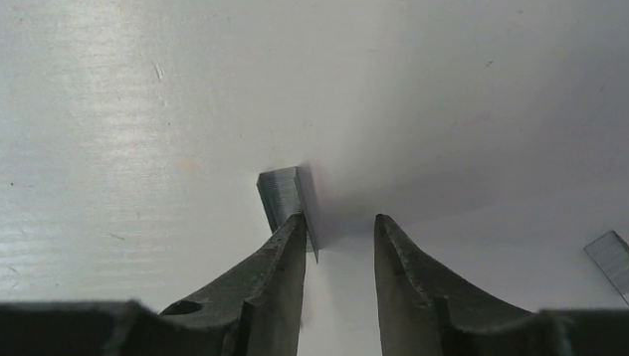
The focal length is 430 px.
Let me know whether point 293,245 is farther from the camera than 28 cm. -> No
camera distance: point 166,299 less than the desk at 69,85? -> No
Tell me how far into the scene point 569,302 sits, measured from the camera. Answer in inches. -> 6.5 in
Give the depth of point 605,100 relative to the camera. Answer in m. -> 0.126 m
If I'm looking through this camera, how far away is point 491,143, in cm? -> 13.5 cm
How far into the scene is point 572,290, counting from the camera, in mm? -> 163 mm
